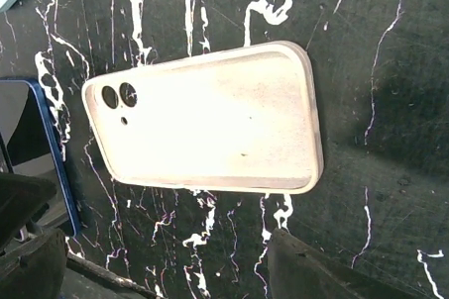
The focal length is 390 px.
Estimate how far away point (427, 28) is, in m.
0.14
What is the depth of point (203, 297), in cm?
30.3
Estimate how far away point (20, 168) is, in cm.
37.8
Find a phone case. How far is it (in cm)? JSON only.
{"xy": [222, 120], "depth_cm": 21.6}
